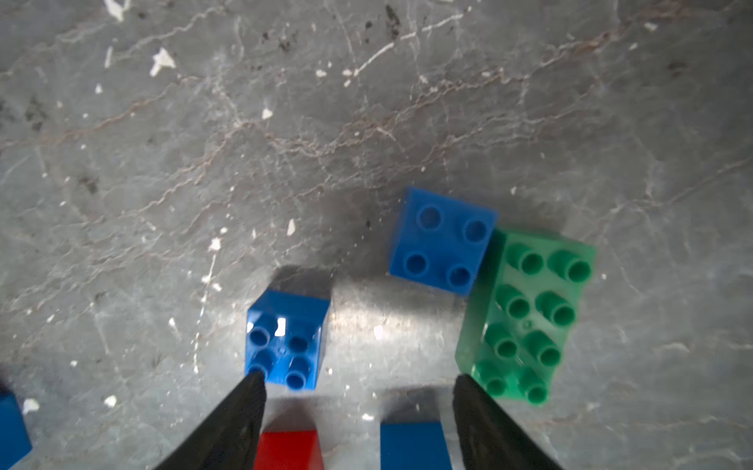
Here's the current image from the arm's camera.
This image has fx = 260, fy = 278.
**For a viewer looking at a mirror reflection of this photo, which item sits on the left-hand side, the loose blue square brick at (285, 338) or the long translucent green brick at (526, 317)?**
The long translucent green brick

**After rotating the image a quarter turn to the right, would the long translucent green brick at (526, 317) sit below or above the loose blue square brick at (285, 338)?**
Below

